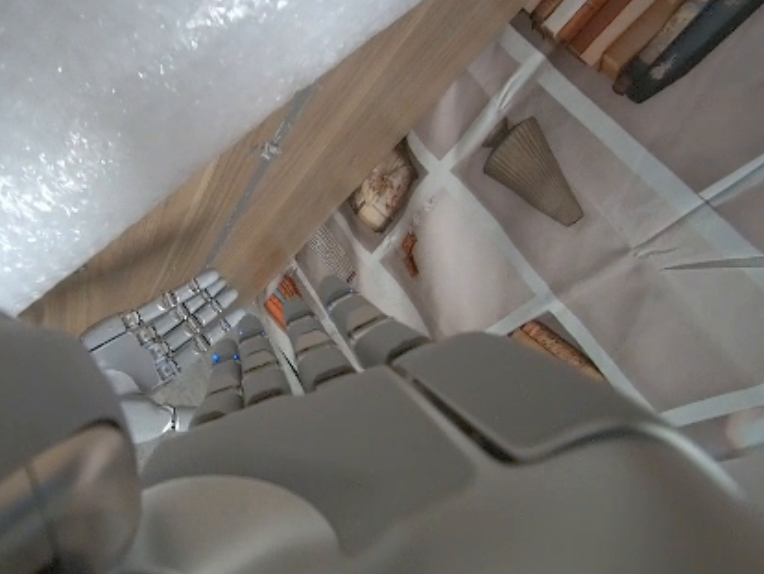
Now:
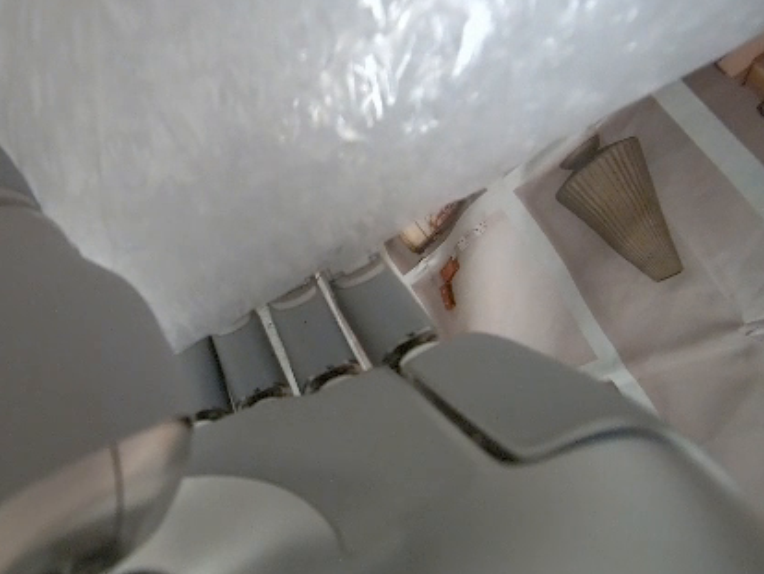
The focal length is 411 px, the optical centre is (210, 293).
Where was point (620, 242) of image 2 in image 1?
[536, 200]
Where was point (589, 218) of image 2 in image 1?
[511, 184]
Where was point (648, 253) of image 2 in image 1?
[558, 205]
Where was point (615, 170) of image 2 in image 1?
[523, 144]
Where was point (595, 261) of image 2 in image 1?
[520, 217]
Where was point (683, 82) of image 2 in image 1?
[558, 71]
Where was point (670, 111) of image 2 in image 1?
[554, 94]
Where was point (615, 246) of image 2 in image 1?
[533, 203]
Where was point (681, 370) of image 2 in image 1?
[596, 292]
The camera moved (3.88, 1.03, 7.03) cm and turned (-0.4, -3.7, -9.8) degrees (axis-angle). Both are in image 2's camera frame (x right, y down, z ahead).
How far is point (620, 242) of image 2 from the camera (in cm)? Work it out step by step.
Same point in image 1: (536, 200)
Lens distortion: small, but non-square pixels can throw off triangulation
Depth by eye ≈ 39.5 cm
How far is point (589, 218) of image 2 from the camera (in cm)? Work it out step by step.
Same point in image 1: (511, 184)
Lens distortion: small, but non-square pixels can throw off triangulation
Depth by eye ≈ 41.5 cm
